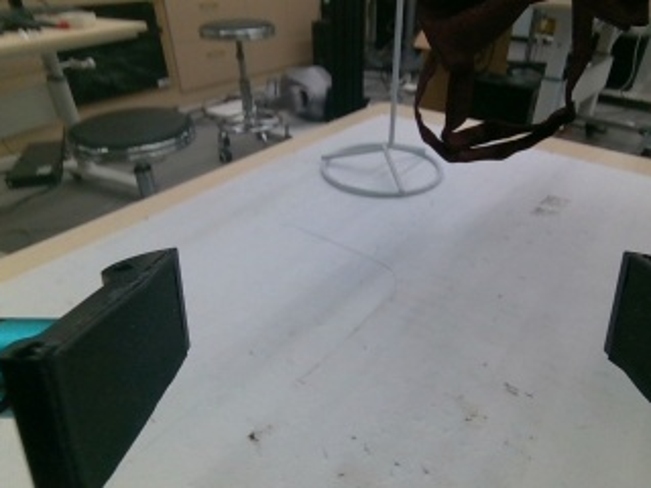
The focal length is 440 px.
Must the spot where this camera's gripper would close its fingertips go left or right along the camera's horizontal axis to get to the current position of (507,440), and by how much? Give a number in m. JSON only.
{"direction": "right", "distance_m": 0.078}

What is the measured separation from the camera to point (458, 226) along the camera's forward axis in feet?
1.302

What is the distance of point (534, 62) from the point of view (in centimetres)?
313.4

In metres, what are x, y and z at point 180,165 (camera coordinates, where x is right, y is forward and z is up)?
(-0.688, 2.141, 0.372)

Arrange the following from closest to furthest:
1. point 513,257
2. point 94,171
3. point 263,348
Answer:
point 263,348 → point 513,257 → point 94,171

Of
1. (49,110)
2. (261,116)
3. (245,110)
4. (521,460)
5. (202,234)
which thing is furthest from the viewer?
(261,116)

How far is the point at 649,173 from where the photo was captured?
19.30 inches

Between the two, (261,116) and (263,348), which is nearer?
(263,348)

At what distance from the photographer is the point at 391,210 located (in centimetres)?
42.3

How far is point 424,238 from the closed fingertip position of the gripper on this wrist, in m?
0.278

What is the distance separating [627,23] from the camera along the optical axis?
7.87 inches

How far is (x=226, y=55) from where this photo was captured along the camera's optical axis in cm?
277.1

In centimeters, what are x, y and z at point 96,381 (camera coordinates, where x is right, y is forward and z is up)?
(-3.2, 6.4, -1.9)

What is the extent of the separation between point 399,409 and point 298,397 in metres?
0.057

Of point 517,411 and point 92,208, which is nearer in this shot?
point 517,411

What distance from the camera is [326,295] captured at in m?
0.323

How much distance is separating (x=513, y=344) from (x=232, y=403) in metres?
0.176

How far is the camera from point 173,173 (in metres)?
2.072

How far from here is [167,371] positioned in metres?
0.084

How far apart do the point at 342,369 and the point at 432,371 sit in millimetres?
54

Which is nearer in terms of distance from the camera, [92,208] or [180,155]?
[92,208]

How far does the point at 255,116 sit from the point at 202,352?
2157 mm

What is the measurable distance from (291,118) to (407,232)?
226.1 cm

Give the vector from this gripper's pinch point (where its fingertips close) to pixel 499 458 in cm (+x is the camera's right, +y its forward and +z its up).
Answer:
(7.1, 10.3, -10.0)

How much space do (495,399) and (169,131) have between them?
3.670ft

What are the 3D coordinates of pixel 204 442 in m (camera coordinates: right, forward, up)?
(-0.062, 0.232, -0.103)

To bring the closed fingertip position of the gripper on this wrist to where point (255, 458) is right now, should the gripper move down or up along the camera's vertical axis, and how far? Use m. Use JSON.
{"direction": "down", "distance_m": 0.100}
